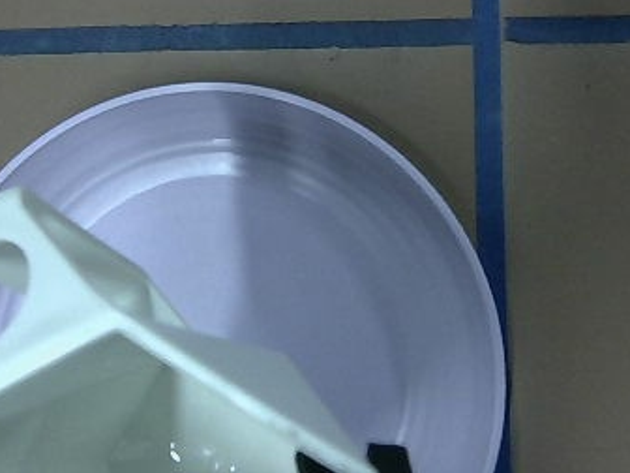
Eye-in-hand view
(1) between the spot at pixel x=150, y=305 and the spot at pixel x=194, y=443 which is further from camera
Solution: spot at pixel x=194, y=443
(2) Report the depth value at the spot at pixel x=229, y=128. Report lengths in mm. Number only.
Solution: 300
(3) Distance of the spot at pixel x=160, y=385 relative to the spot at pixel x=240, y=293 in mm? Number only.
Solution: 108
